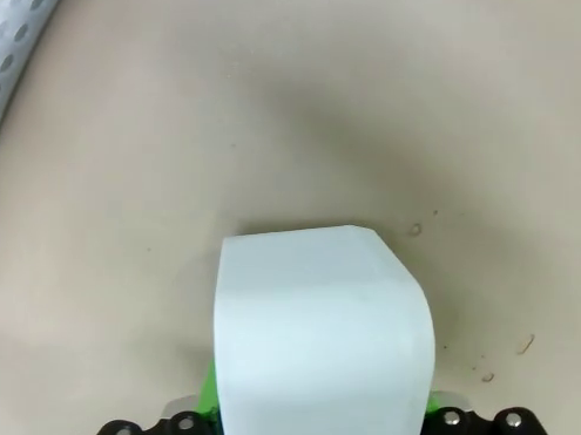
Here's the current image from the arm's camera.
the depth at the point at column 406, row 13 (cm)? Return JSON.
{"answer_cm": 12.3}

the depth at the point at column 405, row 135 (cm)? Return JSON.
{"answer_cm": 13.6}

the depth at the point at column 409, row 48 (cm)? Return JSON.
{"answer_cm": 12.7}

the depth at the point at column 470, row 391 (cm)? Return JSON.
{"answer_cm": 16.9}

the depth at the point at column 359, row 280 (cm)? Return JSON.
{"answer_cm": 10.1}

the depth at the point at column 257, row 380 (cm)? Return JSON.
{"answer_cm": 8.8}

